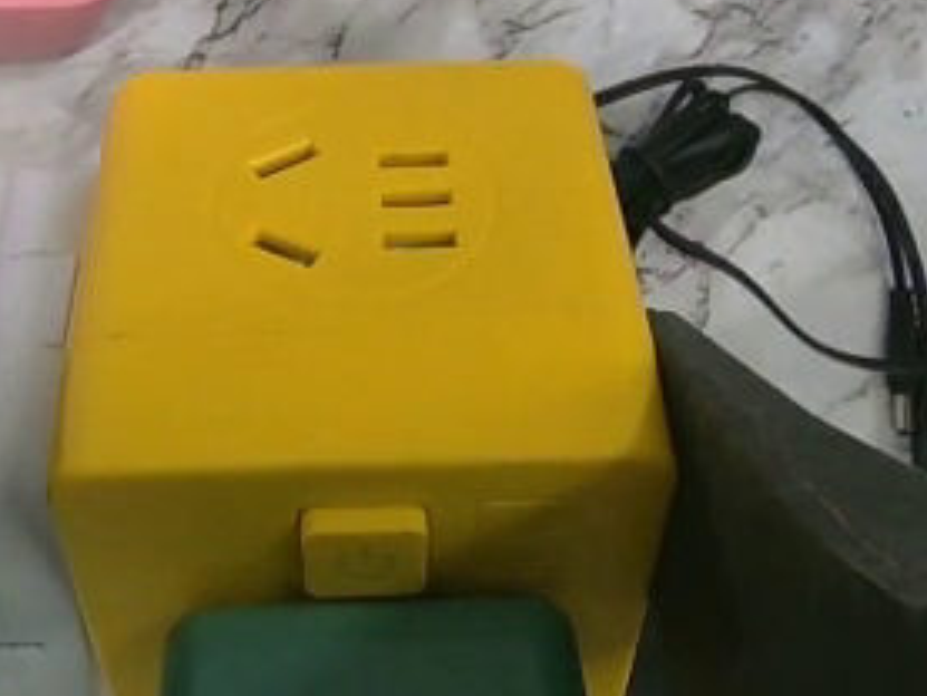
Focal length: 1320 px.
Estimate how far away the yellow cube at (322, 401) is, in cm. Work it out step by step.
Physical size ≈ 5.6 cm
Edges: (62, 409), (657, 392)
Apparent size = √((657 - 62)² + (409 - 392)²) = 595 px
Depth = focal length · physical size / apparent size = 1320 · 5.6 / 595 = 12.4 cm
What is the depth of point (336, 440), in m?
0.118
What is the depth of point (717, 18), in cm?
30.8
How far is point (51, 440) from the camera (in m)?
0.122
